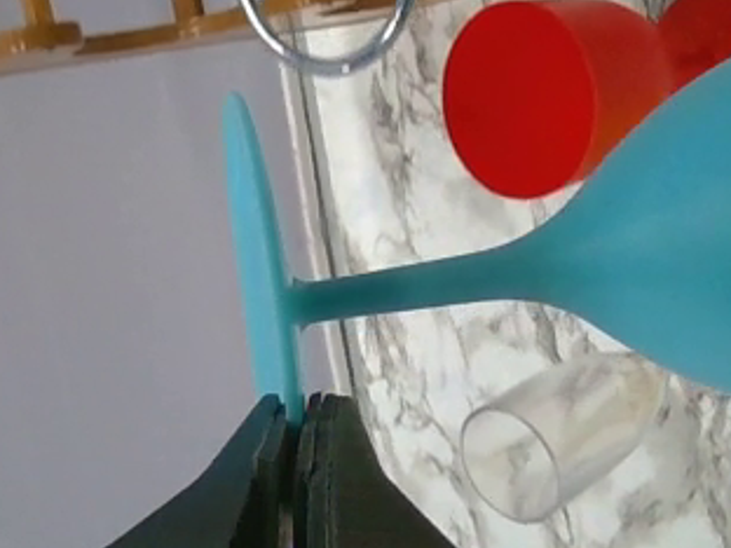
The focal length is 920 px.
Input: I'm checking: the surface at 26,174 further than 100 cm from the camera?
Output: No
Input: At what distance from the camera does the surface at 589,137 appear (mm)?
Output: 365
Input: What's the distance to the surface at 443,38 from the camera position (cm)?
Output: 62.4
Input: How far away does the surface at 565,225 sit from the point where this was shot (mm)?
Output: 166
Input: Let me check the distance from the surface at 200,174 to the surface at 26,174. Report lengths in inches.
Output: 5.5
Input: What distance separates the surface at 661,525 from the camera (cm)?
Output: 60.1
